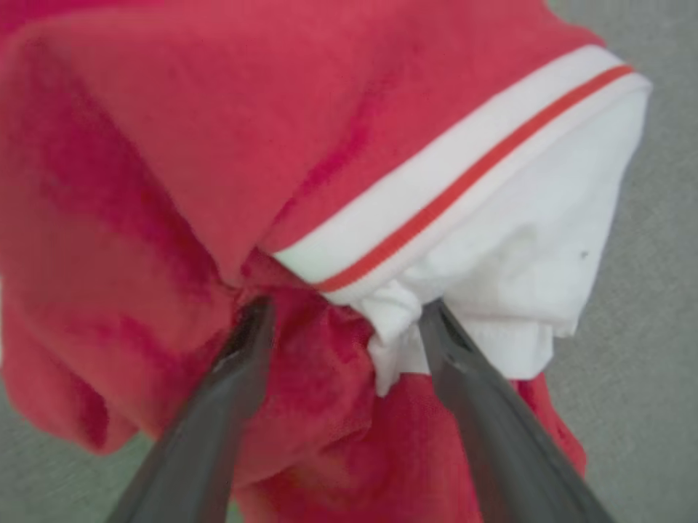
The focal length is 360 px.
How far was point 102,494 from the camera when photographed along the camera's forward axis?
10.8 cm

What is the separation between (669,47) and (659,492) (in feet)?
0.73

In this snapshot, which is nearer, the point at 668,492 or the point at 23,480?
the point at 23,480

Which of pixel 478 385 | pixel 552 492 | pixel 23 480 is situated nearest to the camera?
pixel 552 492

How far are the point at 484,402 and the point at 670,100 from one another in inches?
8.03

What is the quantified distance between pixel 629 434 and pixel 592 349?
4.0 centimetres

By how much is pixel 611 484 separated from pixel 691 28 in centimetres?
24.6

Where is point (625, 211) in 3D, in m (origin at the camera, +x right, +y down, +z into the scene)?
(0.124, -0.023, 0.156)

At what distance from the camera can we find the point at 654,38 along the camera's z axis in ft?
0.59

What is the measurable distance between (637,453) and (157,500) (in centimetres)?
18.2

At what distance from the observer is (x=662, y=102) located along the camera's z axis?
0.17 m

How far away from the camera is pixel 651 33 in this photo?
0.588 ft

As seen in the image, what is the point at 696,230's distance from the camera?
6.38 inches

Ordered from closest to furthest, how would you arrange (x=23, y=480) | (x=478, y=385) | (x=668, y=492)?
1. (x=478, y=385)
2. (x=23, y=480)
3. (x=668, y=492)

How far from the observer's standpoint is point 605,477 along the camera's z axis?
141 millimetres

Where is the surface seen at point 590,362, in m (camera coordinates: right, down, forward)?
(0.098, 0.041, 0.143)

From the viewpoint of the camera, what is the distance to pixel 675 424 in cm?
15.0

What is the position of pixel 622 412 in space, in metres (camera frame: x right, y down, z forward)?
(0.113, 0.063, 0.145)

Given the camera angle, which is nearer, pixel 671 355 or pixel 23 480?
pixel 23 480

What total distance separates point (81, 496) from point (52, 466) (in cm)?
1.3

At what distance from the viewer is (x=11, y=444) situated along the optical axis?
0.11 metres

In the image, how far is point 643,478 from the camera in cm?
14.5
